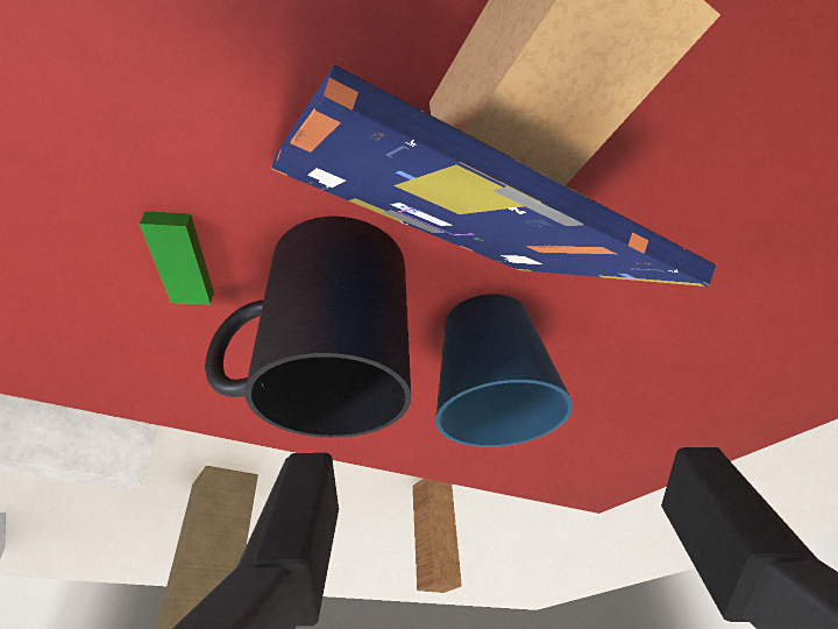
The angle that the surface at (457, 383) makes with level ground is 80 deg.
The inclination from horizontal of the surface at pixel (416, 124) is 45 deg.
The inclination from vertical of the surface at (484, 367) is 9 deg.
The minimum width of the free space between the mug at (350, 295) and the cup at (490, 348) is 3.3 cm.
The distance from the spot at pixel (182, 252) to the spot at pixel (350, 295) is 11.4 cm.
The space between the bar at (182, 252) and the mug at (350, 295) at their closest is 2.3 cm.
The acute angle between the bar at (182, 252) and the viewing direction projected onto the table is 9 deg.
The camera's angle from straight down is 50 deg.
